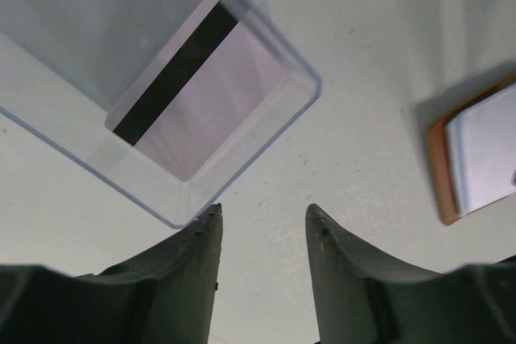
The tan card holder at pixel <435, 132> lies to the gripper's right.
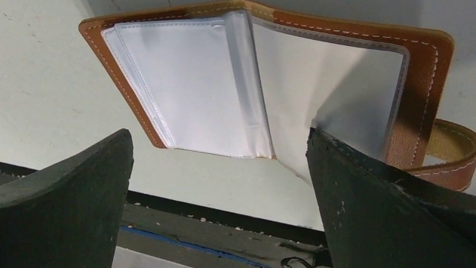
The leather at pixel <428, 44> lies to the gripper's right.
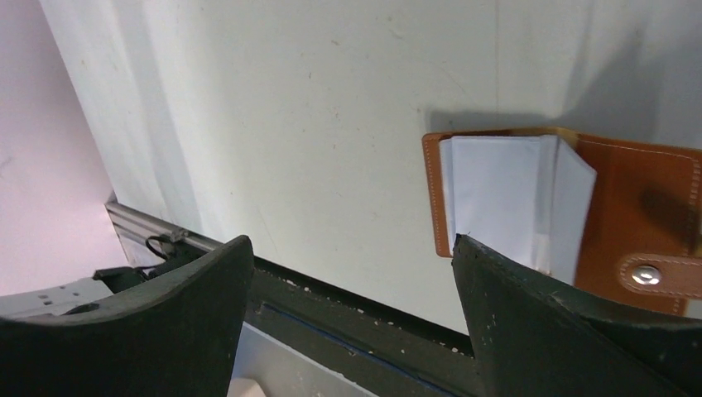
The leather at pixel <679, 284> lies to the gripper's right.
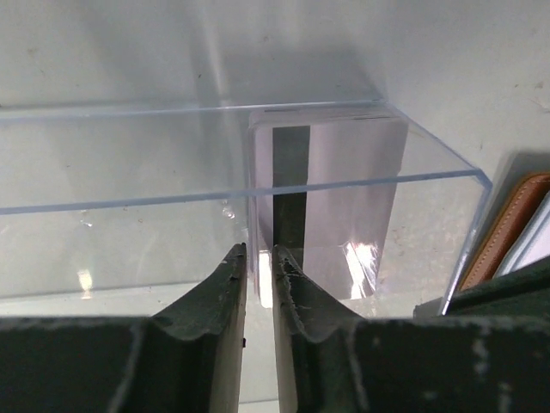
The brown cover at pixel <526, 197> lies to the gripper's right.
